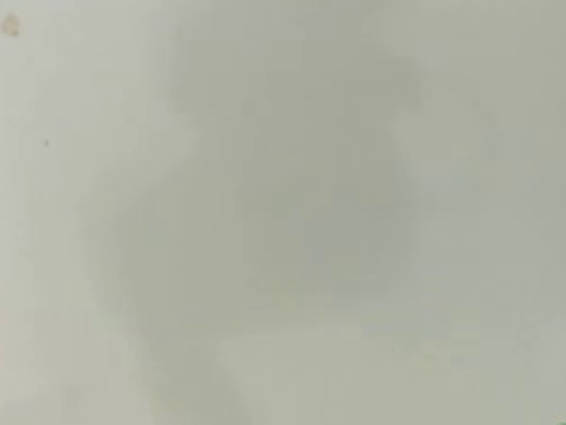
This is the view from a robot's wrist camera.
Prompt: Give me the depth of the spot at (336, 86). Roughly is fine.
Response: 45 cm.

Prompt: Range to the spot at (514, 25)? Roughly is fine.
Response: 42 cm.

Prompt: How far is the spot at (404, 140) located from the spot at (345, 38)? Roughly is fine.
Response: 8 cm.

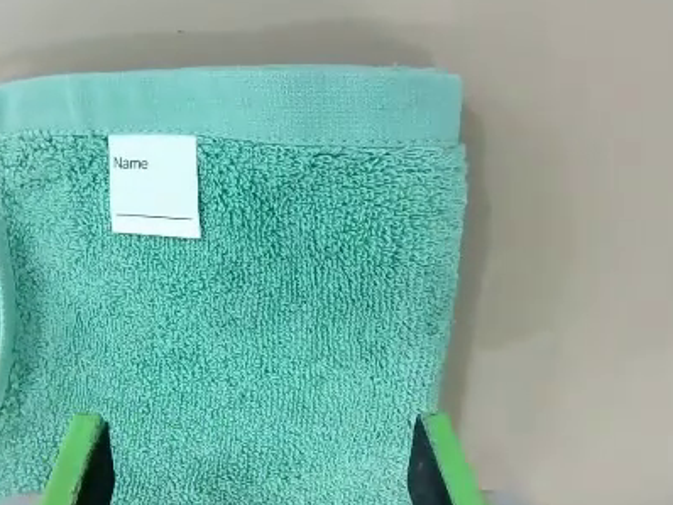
Prompt: Give me the depth of the spot at (442, 284). Roughly is fine.
Response: 17 cm.

Prompt: Range to the mint towel @ (229, 348)? Roughly is fine.
Response: 18 cm.

Prompt: How far is the spot at (442, 284) located from the mint towel @ (229, 348)? Roughly is fine.
Response: 7 cm.

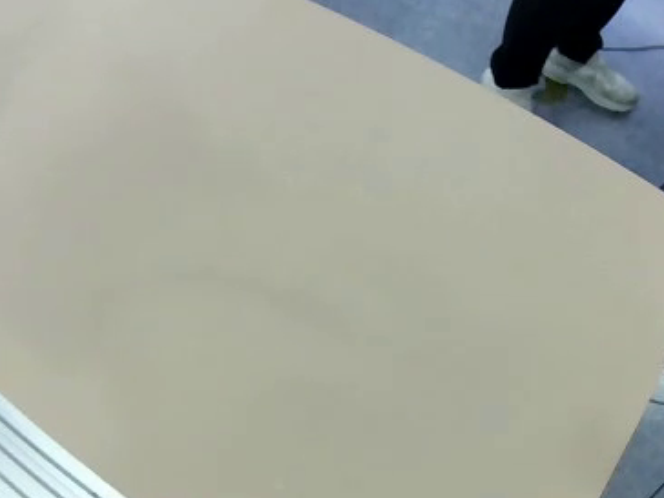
Prompt: Give me the depth of the spot at (307, 70). Roughly is fine.
Response: 78 cm.

Prompt: Range to the spot at (190, 214)? Roughly is fine.
Response: 71 cm.

Prompt: How far is the spot at (502, 241) located from the spot at (57, 174)? Roughly is fine.
Response: 52 cm.

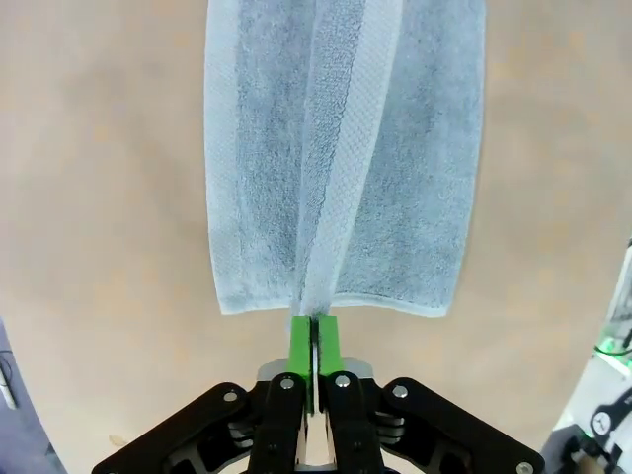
Prompt: Give me the depth of the spot at (475, 29). Roughly is fine.
Response: 20 cm.

Prompt: Range to the spot at (245, 196)? Roughly is fine.
Response: 22 cm.

Prompt: How far is the spot at (245, 196) located from the spot at (441, 197)? Roughly is fine.
Response: 13 cm.

